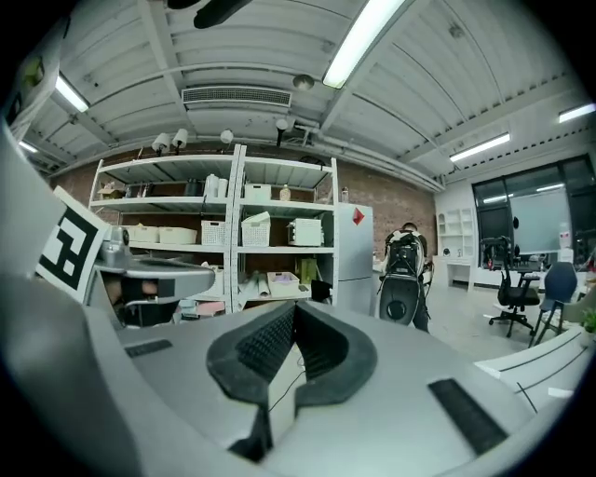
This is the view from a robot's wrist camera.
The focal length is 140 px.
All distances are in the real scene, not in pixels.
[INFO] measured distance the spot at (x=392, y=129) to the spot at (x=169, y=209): 3.4 m.
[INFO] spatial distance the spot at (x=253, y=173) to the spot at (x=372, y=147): 2.3 m.
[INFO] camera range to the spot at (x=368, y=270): 1.5 m.
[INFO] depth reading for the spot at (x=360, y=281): 1.5 m.
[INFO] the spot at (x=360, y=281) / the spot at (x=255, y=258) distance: 1.3 m.
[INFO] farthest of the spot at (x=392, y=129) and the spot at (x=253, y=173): The spot at (x=392, y=129).
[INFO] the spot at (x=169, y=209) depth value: 1.3 m.
